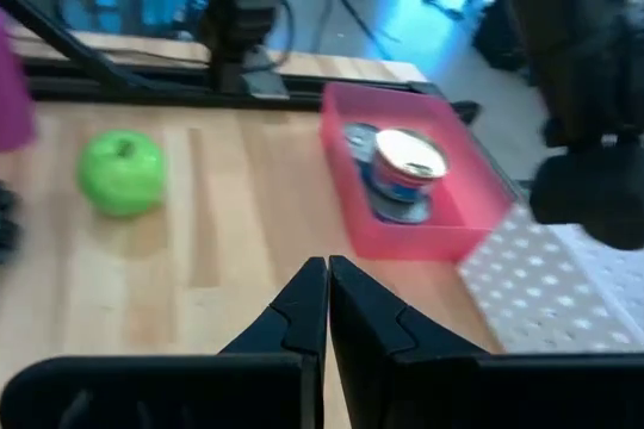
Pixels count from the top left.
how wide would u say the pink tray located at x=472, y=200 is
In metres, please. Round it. Approx. 0.20m.
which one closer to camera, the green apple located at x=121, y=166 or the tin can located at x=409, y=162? The green apple.
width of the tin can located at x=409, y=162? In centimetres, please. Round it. Approx. 8cm.
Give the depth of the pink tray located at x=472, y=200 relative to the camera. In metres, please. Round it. Approx. 0.49m.
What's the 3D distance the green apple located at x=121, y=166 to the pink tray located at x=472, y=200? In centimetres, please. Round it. Approx. 41cm.
